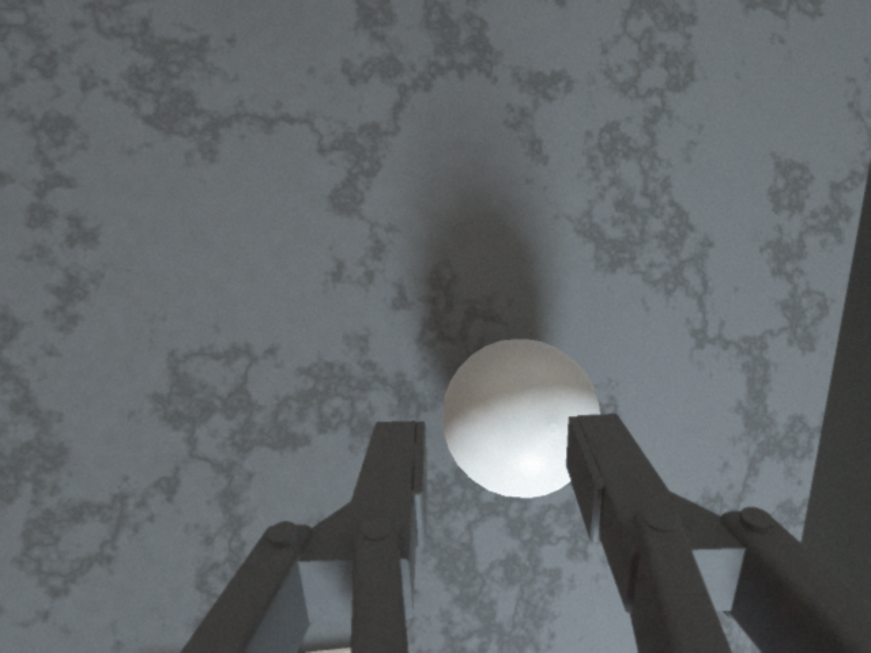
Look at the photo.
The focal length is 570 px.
<question>Is the fingertip distance to the ball shorter than 70 mm? (yes/no)</question>
<answer>Yes</answer>
<question>Up or down, going by the wrist camera, to point the end effector at the point at (460, 509)?</question>
<answer>down</answer>
<question>how far left or right do the fingers have to go to be in line with the point at (23, 295)
(in mm)</question>
<answer>157 left</answer>
